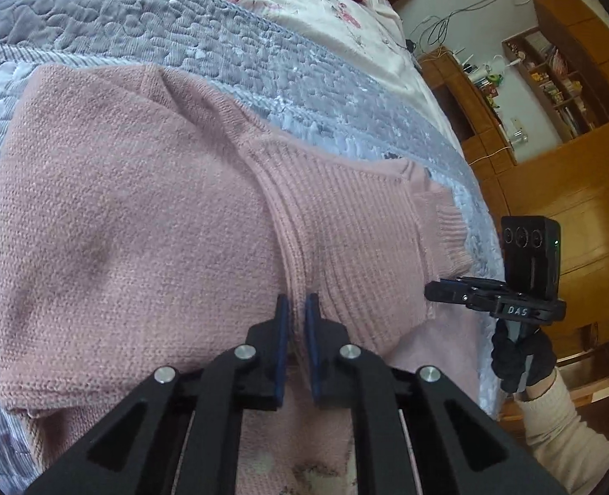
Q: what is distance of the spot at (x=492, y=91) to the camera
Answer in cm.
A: 160.8
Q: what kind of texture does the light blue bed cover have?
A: it has a quilted, stitched texture.
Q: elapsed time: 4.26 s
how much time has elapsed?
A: 4.26 s have elapsed.
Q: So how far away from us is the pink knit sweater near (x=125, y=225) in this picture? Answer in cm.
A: 8.5
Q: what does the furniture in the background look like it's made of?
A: it looks like it's made of brownish-orange wood.
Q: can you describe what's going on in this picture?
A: a pink knitted garment is lying bunched and folded on a bed, with the dark jaws of a gripper right over it. on the right, a gloved hand holds another gripper device that's also at the fabric. wooden furniture and some shelves show in the background.
